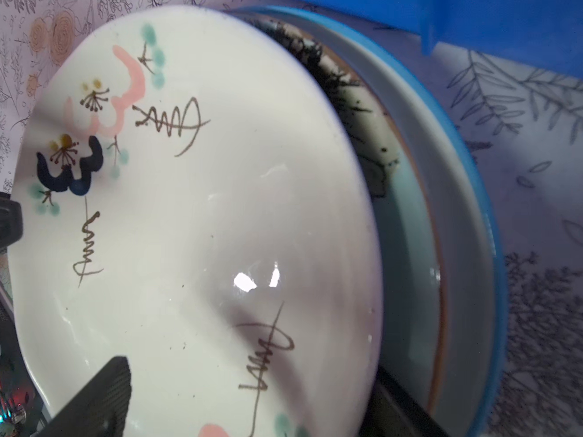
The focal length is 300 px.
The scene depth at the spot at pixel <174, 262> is 14cm.
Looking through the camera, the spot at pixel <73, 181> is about 14cm away.
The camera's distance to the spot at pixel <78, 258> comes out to 15cm.
